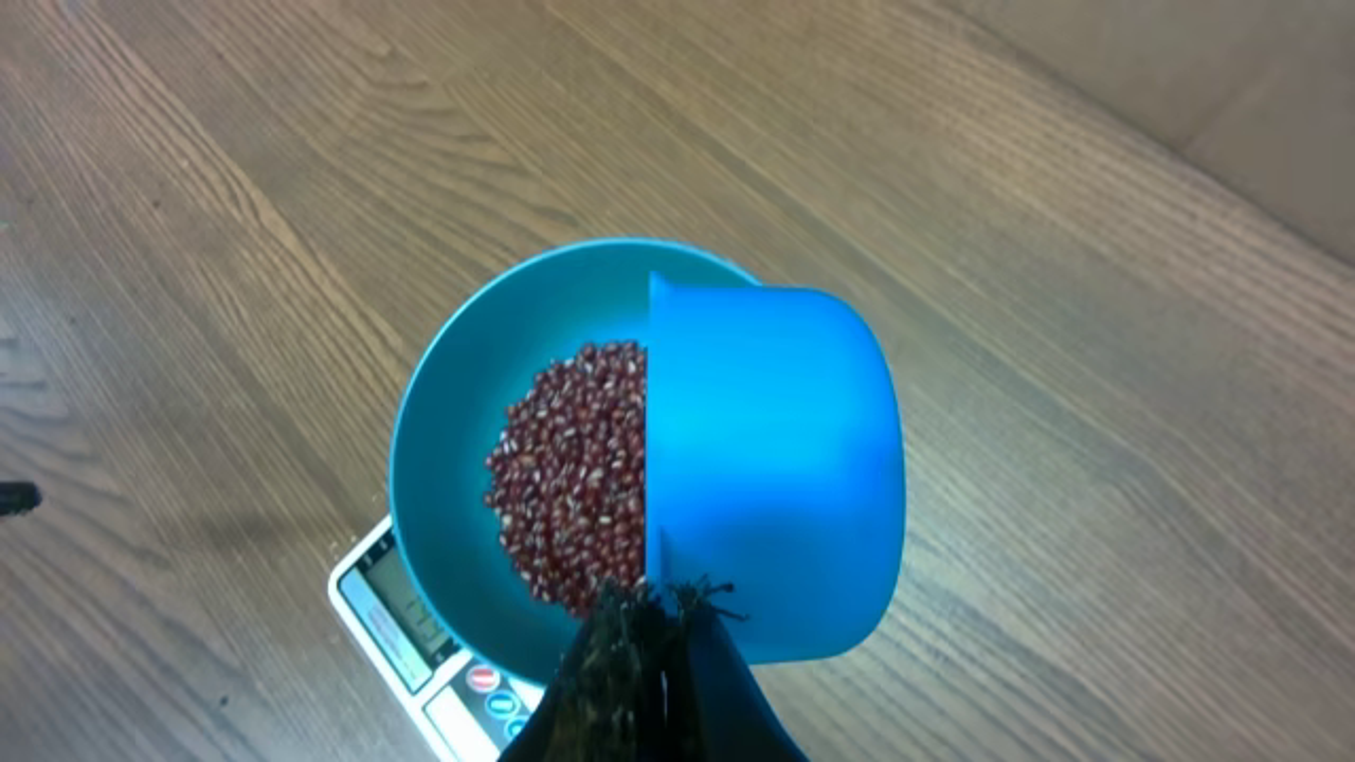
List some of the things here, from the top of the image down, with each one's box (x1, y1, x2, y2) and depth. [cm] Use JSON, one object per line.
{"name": "teal bowl", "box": [387, 239, 758, 686], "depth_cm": 29.2}
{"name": "red bean", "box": [485, 343, 648, 616], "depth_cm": 28.6}
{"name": "white digital kitchen scale", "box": [328, 516, 542, 762], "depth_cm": 30.6}

